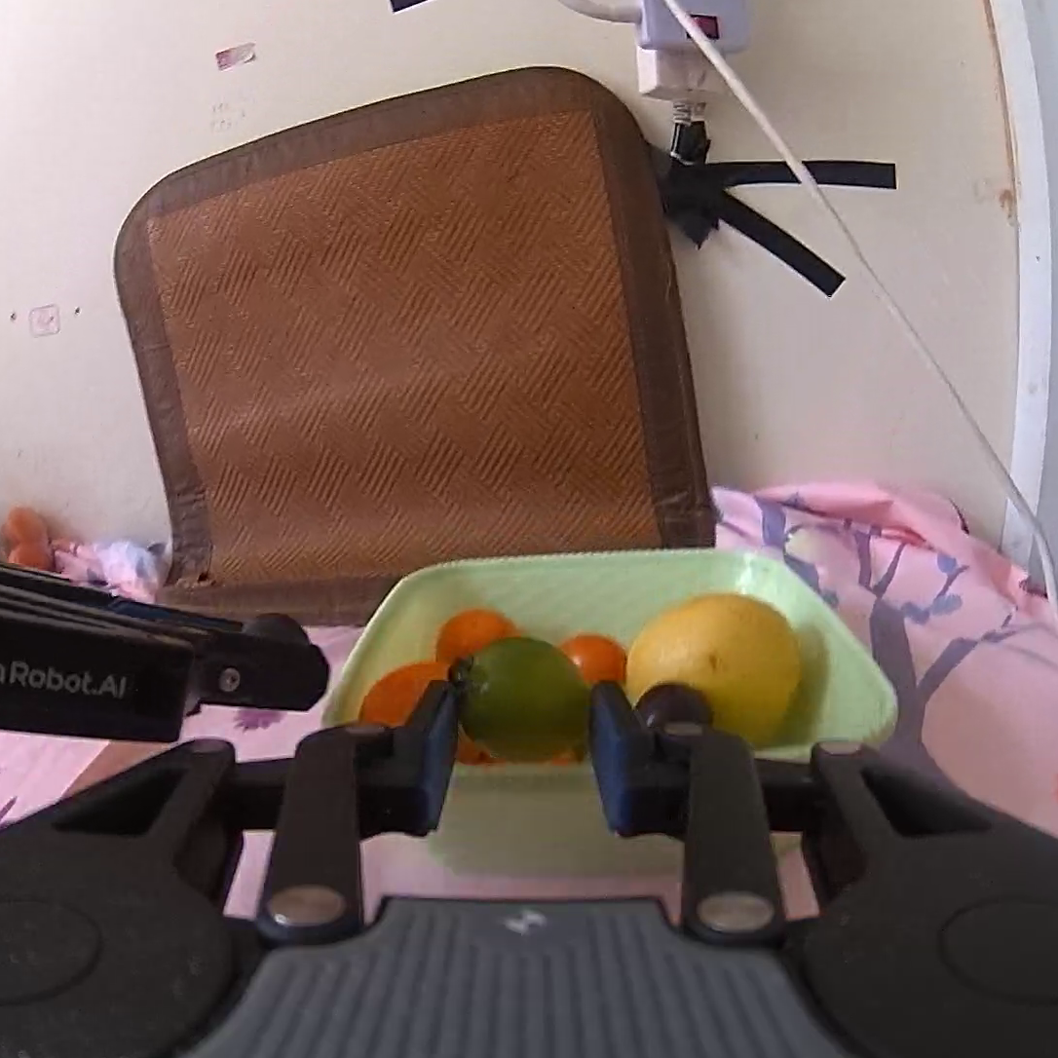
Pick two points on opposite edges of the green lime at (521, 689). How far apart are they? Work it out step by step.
Real size ≈ 2.4 cm
Endpoints: (513, 637), (534, 762)
Size in pixels = √((534 − 513)² + (762 − 637)²) = 127 px
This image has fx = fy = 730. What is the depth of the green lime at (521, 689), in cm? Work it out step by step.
Depth = focal length × real size / size in pixels = 730 × 2.4 / 127 = 13.8 cm
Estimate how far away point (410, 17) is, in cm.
39.9
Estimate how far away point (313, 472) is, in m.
0.483
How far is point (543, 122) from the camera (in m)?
0.400
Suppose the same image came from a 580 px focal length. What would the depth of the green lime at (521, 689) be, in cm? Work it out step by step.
Depth = focal length × real size / size in pixels = 580 × 2.4 / 127 = 11.0 cm
